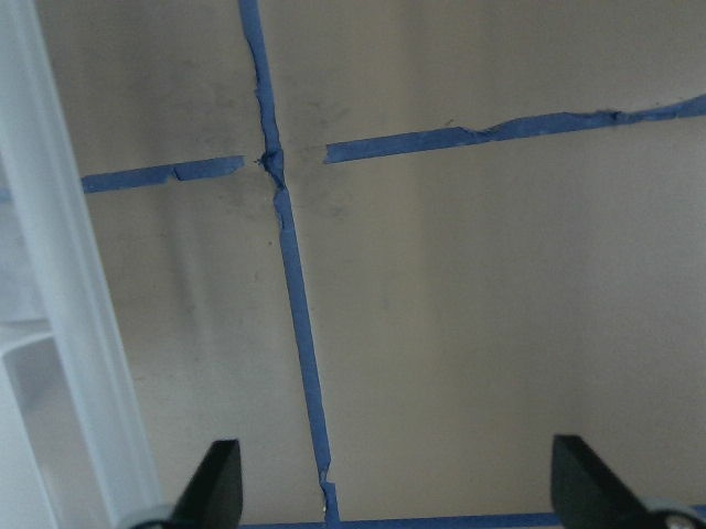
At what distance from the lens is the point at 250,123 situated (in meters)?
0.27

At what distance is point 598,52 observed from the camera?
0.814 feet

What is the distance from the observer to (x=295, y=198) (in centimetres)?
28.1

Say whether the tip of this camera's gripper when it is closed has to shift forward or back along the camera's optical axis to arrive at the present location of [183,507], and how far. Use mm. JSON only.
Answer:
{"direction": "back", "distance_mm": 49}

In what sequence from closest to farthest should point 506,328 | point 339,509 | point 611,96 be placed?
point 611,96 < point 506,328 < point 339,509

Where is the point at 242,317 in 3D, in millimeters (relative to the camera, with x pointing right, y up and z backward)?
(-69, -34, -301)

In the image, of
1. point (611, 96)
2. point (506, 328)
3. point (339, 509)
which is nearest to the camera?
point (611, 96)

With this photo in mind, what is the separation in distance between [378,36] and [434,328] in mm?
159

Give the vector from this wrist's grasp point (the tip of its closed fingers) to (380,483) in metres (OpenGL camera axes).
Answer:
(0.002, -0.081, -0.162)

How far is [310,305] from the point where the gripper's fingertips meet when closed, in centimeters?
14.6

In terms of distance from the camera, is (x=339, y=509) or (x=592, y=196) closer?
(x=592, y=196)

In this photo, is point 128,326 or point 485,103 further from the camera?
point 128,326

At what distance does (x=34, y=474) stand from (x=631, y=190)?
0.41 metres

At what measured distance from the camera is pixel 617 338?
0.28 meters

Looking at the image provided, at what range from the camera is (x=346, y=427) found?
0.31m

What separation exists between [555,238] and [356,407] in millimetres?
151

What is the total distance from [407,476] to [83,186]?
26.0 cm

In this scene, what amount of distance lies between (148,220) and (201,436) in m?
0.14

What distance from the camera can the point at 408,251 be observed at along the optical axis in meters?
0.28

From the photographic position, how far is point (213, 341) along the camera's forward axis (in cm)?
30.7

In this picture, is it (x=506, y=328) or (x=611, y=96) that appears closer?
(x=611, y=96)

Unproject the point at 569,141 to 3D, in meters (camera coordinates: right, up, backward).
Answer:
(0.107, 0.061, -0.260)

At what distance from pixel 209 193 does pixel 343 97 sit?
0.09 metres

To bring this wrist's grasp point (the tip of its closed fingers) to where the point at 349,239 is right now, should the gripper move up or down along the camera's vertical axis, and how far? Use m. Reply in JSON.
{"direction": "up", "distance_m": 0.072}

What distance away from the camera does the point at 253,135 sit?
0.27 m

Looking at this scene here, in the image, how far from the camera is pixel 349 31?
0.26m

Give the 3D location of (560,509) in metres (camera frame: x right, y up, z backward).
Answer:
(0.055, -0.068, -0.139)
